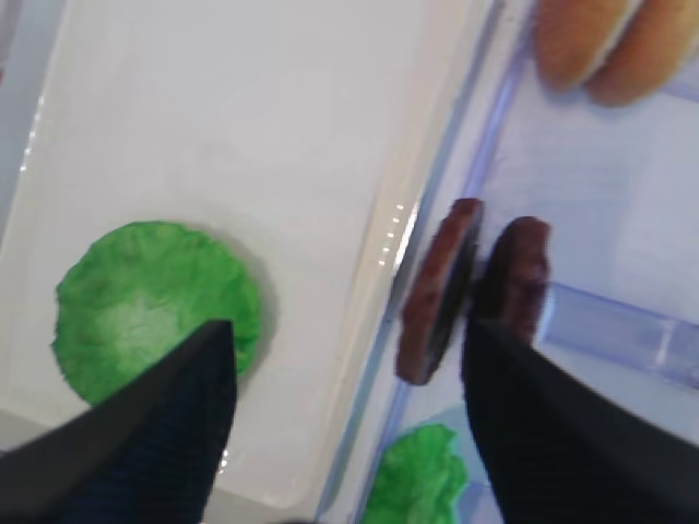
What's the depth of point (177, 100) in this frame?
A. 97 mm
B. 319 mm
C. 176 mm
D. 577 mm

B

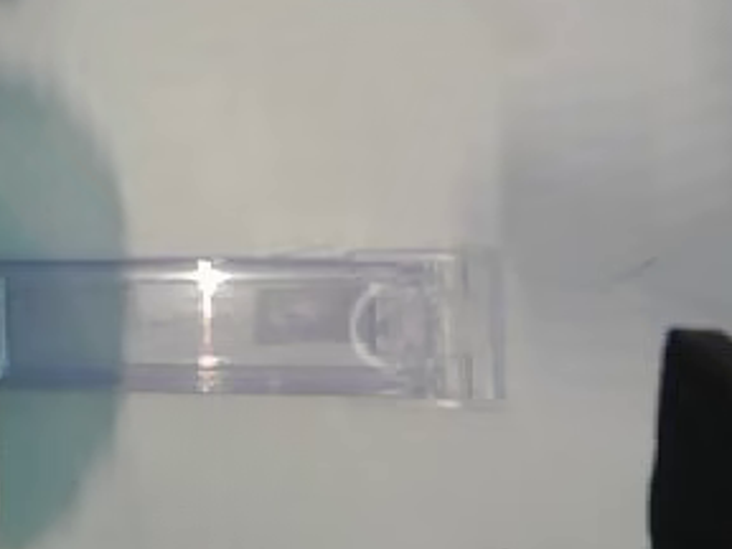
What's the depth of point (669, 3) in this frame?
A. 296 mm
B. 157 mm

A

